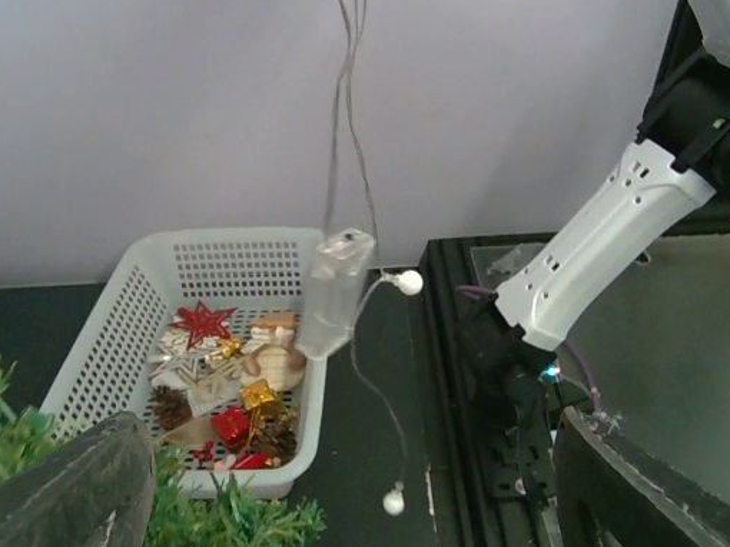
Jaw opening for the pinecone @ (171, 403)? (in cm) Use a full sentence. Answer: The pinecone @ (171, 403) has a width of 4 cm.
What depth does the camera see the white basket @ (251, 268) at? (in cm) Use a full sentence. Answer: From where the picture was taken, the white basket @ (251, 268) is about 75 cm away.
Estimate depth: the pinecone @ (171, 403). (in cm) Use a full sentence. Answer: The z-distance from the camera to the pinecone @ (171, 403) is 61 cm.
